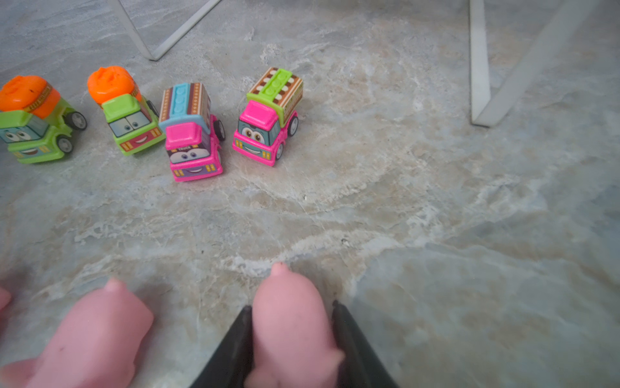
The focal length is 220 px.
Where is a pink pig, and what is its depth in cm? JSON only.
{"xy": [298, 356], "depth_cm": 7.3}
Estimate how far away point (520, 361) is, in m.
0.088
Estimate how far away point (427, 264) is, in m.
0.108
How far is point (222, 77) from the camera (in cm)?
19.4
